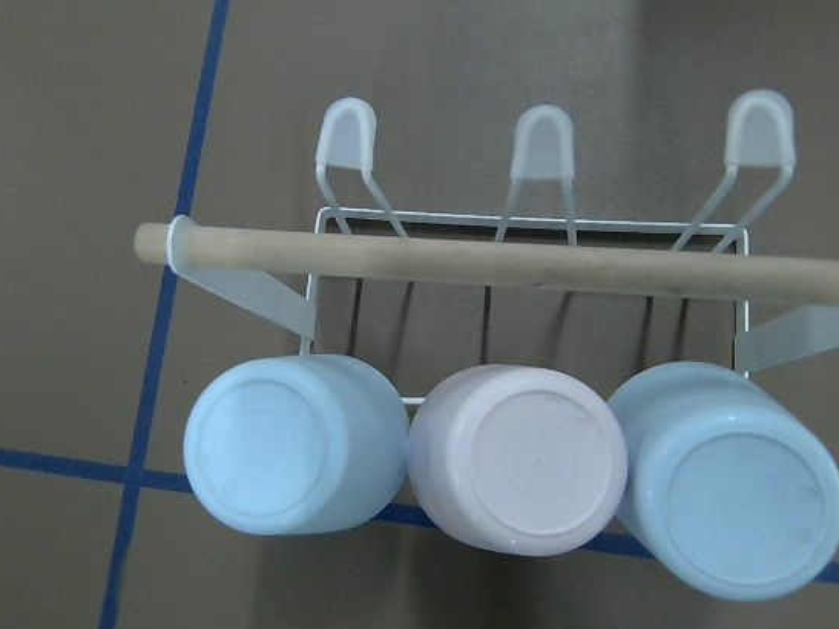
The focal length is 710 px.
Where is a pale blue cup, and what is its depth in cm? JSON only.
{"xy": [737, 502], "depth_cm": 20.5}
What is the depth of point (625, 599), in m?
0.353
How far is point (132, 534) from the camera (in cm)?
39.7
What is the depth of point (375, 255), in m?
0.222
